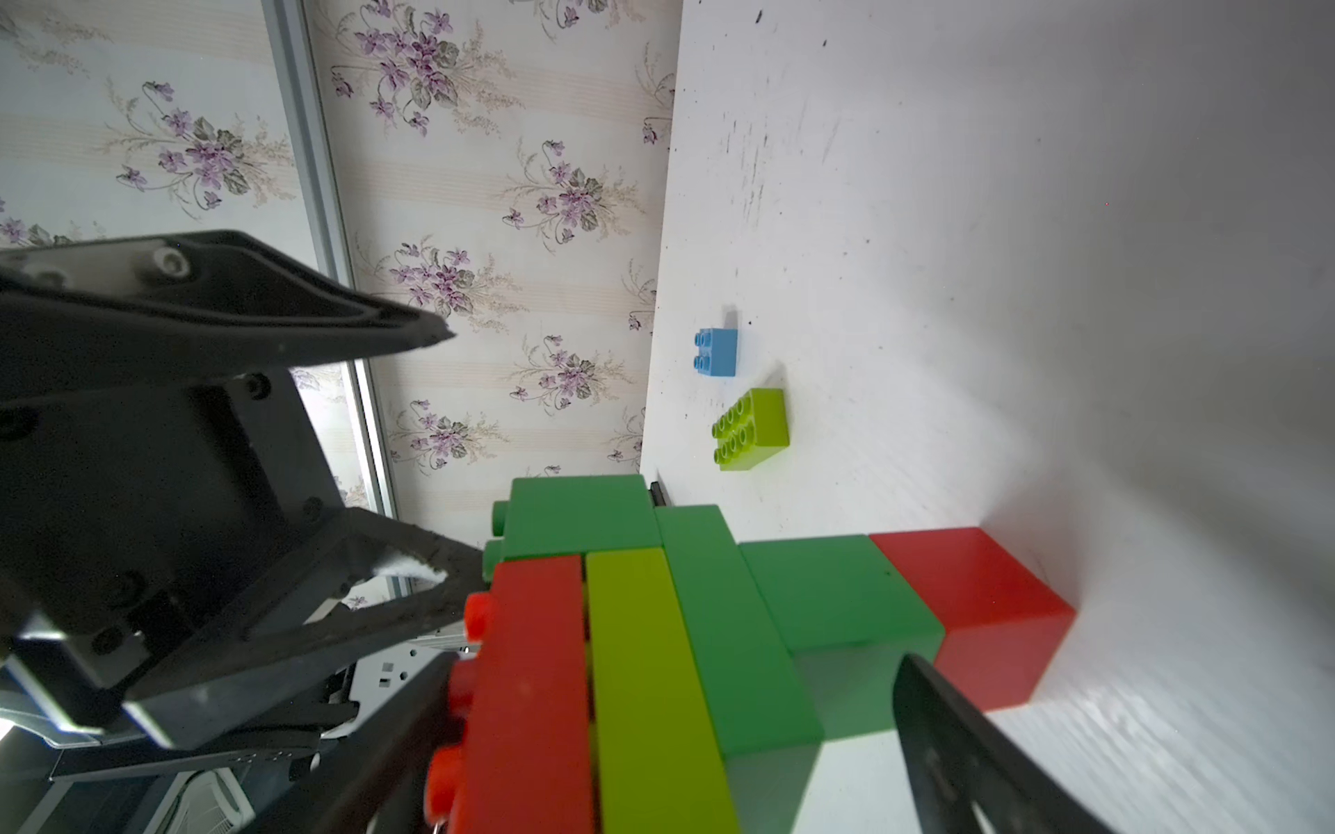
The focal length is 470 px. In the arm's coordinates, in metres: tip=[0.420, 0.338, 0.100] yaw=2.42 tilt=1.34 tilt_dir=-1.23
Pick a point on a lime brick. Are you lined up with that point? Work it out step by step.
Lime brick: pixel (754, 429)
Where the gripper would land, going straight down: (962, 642)
Offset right in the picture ≈ -0.137 m
Offset up in the picture ≈ 0.048 m
Picture right, in the arm's axes = (cos(yaw), sin(yaw)) = (cos(2.42), sin(2.42)) = (-0.751, 0.661)
Picture up, in the arm's axes = (-sin(yaw), cos(yaw)) = (-0.661, -0.751)
Move = offset right * picture right + offset up * picture up = -0.137 * (-0.751, 0.661) + 0.048 * (-0.661, -0.751) = (0.071, -0.127) m
Target = tip + move = (0.420, 0.338) + (0.071, -0.127) = (0.491, 0.211) m
Length of the move = sqrt(0.071^2 + (-0.127)^2) = 0.145 m
Lined up (within 0.02 m)? 0.145 >= 0.02, so no
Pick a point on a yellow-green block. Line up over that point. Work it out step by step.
Yellow-green block: pixel (635, 650)
Where the gripper would land, going straight down: (962, 642)
Offset right in the picture ≈ 0.009 m (as if seen from straight overhead; perspective puts the point's pixel left of the landing spot)
Offset up in the picture ≈ 0.011 m
Picture right, in the arm's axes = (cos(yaw), sin(yaw)) = (cos(2.42), sin(2.42)) = (-0.751, 0.661)
Picture up, in the arm's axes = (-sin(yaw), cos(yaw)) = (-0.661, -0.751)
Move = offset right * picture right + offset up * picture up = 0.009 * (-0.751, 0.661) + 0.011 * (-0.661, -0.751) = (-0.014, -0.002) m
Target = tip + move = (0.420, 0.338) + (-0.014, -0.002) = (0.406, 0.336) m
Length of the move = sqrt((-0.014)^2 + (-0.002)^2) = 0.014 m
Lined up before moving (within 0.02 m)? 0.014 < 0.02, so yes
